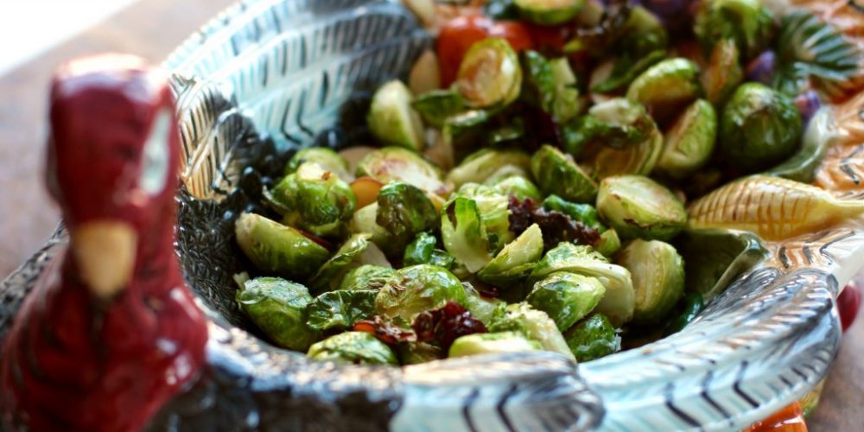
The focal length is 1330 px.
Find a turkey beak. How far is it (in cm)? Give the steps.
Location: (104, 255)
Endpoints: (101, 220), (109, 297)
Span in pixels = sqrt((109 - 101)^2 + (297 - 220)^2) = 77 px
True span: about 1.9 cm
Depth = focal length * true span / span in pixels = 1330 * 1.9 / 77 = 32.8 cm
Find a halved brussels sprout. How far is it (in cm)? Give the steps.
Location: (593, 269)
Endpoints: (549, 250), (634, 303)
Span in pixels = sqrt((634 - 549)^2 + (303 - 250)^2) = 100 px
True span: about 3.4 cm
Depth = focal length * true span / span in pixels = 1330 * 3.4 / 100 = 45.2 cm
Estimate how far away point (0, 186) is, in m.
0.670
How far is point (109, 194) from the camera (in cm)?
32.7
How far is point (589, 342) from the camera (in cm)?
43.5
